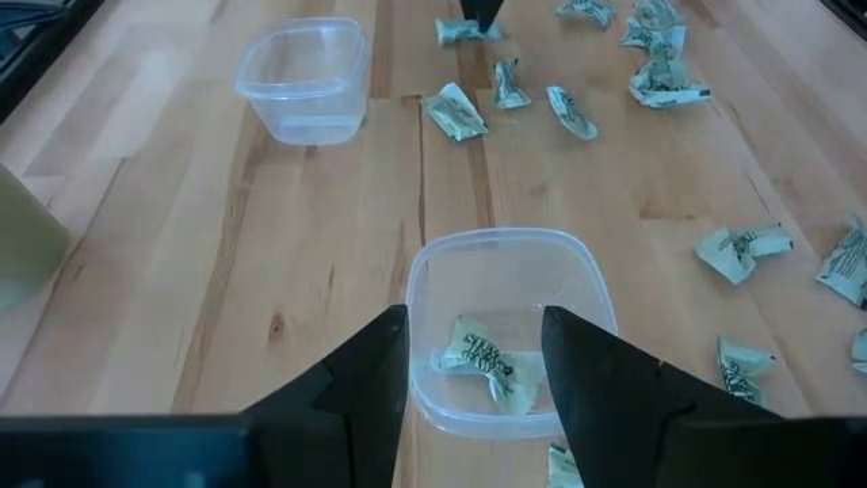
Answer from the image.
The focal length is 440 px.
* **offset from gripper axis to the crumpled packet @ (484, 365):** Right by 12 mm, then down by 67 mm
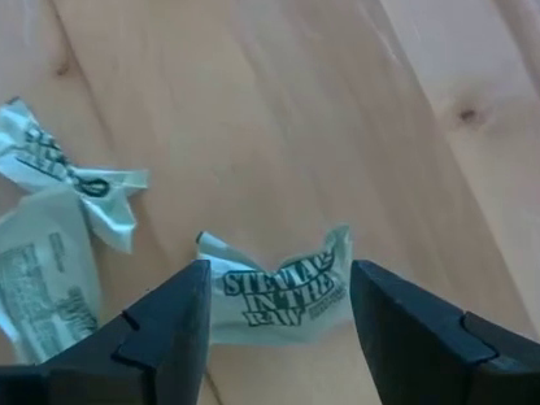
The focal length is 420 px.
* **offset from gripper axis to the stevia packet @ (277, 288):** Left by 4 mm, then down by 4 mm
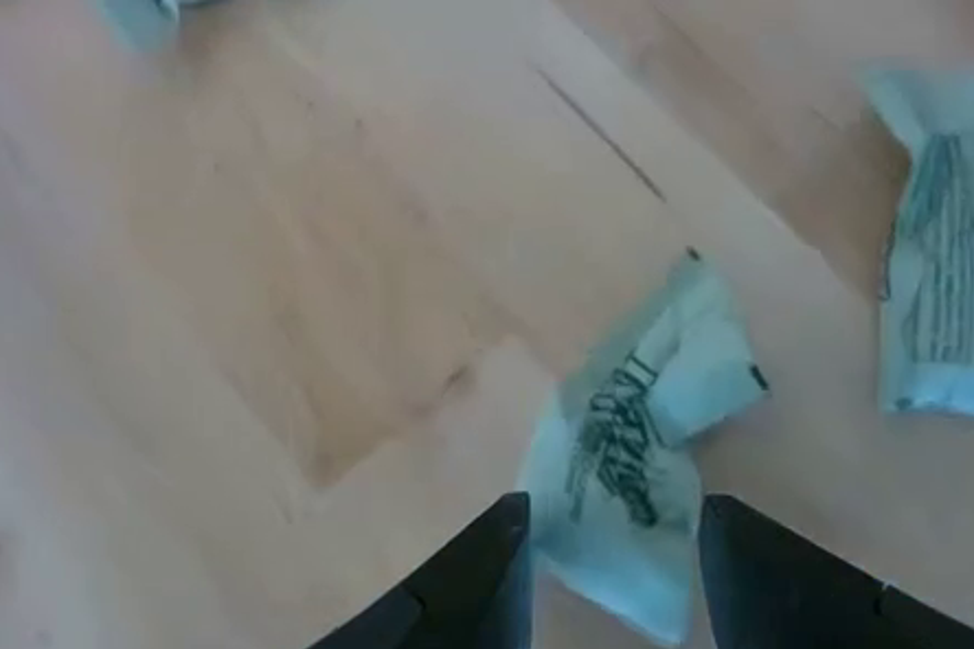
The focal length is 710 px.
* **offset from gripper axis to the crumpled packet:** Right by 2 mm, then up by 12 mm
